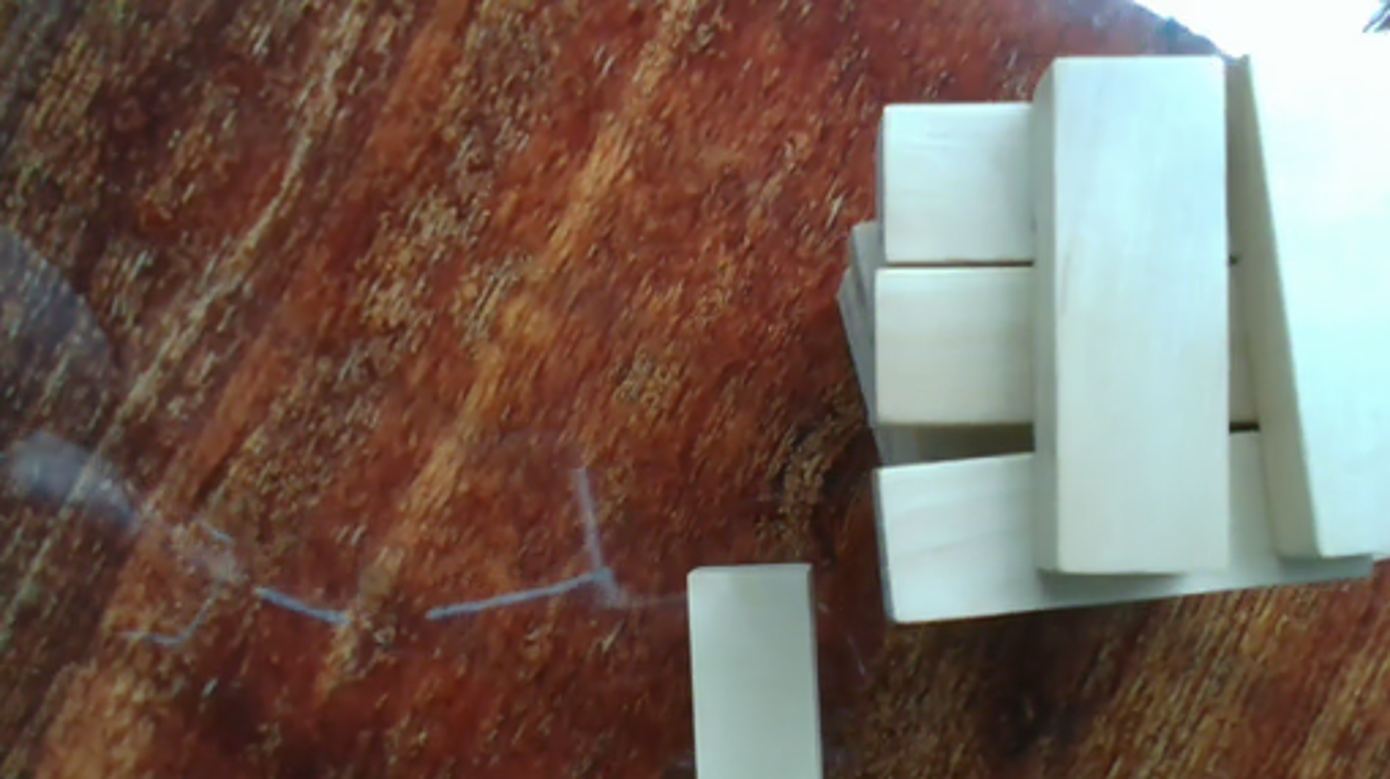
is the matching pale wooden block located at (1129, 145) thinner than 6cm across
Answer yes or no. Yes.
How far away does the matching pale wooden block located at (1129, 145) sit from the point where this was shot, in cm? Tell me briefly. The matching pale wooden block located at (1129, 145) sits 18.0cm from the camera.
